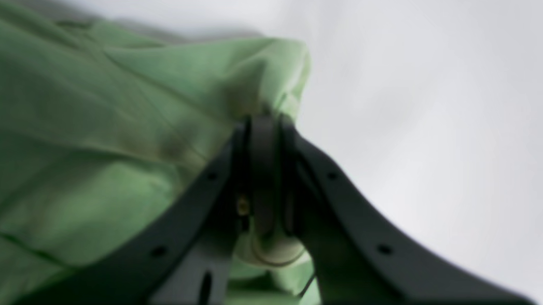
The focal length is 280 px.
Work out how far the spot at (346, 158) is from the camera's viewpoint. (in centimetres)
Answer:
Its depth is about 25 centimetres.
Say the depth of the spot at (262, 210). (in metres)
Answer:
About 0.10 metres from the camera.
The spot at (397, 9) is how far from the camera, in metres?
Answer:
I'd estimate 0.25 metres.
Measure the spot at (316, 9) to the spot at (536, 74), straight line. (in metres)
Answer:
Roughly 0.24 metres.
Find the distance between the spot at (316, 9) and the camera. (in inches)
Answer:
Maybe 9 inches.
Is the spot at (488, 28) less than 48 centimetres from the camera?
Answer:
Yes.
